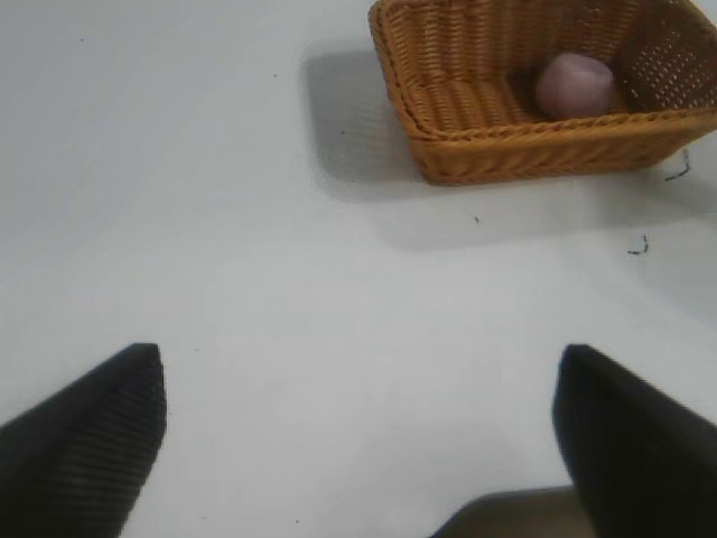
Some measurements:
Q1. Is the point at (661, 222) nearer to the point the photo was taken from than the point at (177, 489)?
A1. No.

Q2. Give me the range from the camera to the basket at pixel (471, 147).
A2. 0.372 m.

Q3. Could you estimate how far the point at (485, 351) is from the camera?
A3. 0.359 m.

Q4. Now determine: the point at (530, 100) or the point at (286, 378), which is farther from the camera?
A4. The point at (530, 100).

Q5. Straight-line distance, the point at (530, 100) to the basket at pixel (471, 147)?
A5. 0.154 m.

Q6. What's the distance between the point at (68, 96) and the point at (177, 489)?
A6. 0.346 m.

Q7. What's the depth to the point at (68, 96)?
A7. 0.488 m.

Q8. Find the depth of the point at (1, 62).
A8. 0.511 m.

